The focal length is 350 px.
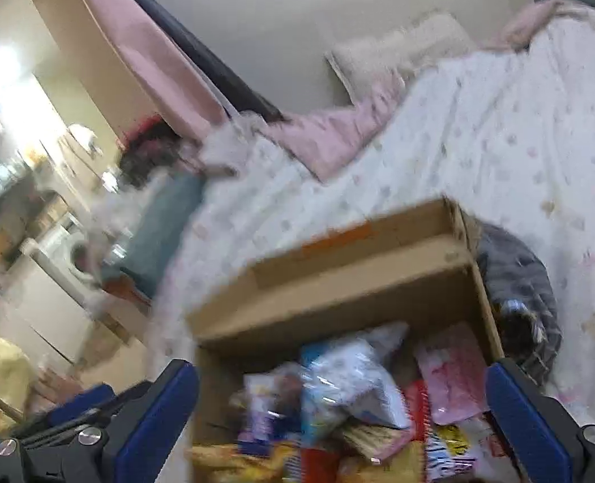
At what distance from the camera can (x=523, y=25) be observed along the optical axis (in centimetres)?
78.4

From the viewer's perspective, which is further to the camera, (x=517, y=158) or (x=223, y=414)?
(x=517, y=158)

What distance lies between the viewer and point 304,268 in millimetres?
475

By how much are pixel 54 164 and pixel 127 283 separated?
274.7cm

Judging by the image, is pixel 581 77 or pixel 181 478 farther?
pixel 581 77

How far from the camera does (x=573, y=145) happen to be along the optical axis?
390 millimetres

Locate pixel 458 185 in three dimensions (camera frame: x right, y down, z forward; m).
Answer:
(0.248, -0.091, 0.497)

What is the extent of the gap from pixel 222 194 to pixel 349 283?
0.47 m

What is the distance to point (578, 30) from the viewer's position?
0.59m

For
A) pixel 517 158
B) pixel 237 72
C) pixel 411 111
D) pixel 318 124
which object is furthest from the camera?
pixel 237 72

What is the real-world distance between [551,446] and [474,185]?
0.49m

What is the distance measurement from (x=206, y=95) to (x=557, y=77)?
1.03 m

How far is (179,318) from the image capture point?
0.53 metres

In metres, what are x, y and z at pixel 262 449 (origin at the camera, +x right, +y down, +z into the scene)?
(-0.031, 0.159, 0.235)

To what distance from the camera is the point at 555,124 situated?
46.1 centimetres

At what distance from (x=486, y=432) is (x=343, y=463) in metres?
0.12

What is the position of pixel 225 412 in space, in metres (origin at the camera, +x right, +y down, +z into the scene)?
(-0.081, 0.179, 0.334)

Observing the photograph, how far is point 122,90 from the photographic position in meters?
1.39

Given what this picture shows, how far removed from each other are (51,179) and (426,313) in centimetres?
320.4

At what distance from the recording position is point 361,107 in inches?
35.13

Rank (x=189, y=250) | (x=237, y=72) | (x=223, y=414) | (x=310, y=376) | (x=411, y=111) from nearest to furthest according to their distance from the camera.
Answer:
1. (x=310, y=376)
2. (x=223, y=414)
3. (x=189, y=250)
4. (x=411, y=111)
5. (x=237, y=72)

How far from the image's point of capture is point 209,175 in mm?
887

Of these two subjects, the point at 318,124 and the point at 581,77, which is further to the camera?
the point at 318,124
